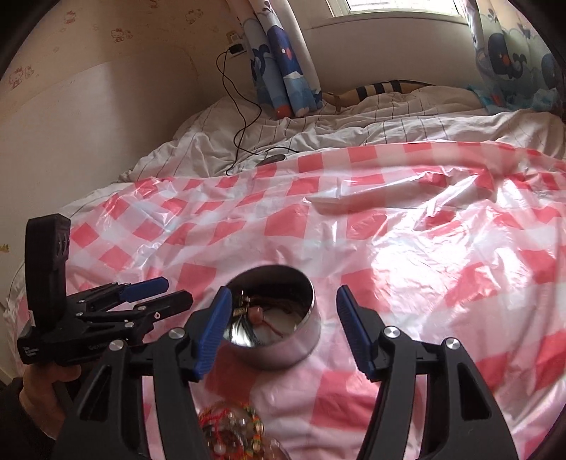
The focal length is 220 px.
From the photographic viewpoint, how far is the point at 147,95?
25.82 inches

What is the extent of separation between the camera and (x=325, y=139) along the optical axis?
0.567m

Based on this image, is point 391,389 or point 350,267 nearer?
point 391,389

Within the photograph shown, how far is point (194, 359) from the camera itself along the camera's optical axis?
0.067 metres

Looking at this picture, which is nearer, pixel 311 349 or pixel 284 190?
pixel 311 349

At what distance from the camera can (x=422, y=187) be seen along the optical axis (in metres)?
0.283

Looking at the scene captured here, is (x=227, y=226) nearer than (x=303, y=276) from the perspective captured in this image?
No

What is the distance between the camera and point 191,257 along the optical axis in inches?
12.06

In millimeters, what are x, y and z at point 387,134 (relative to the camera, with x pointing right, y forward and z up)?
(263, 467, 262)

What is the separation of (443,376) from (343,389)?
112 mm

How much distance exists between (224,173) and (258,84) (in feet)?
1.591

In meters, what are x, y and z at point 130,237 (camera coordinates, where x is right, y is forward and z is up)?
(-0.323, 0.377, 0.000)

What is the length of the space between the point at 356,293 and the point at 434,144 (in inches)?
13.00

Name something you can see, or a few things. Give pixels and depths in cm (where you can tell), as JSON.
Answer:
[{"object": "black cable", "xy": [244, 117]}, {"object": "orange pendant", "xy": [258, 314], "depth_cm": 21.5}]

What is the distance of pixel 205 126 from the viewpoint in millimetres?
672

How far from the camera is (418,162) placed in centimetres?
32.7

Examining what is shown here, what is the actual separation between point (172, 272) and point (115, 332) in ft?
0.686

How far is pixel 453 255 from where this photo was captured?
0.634ft
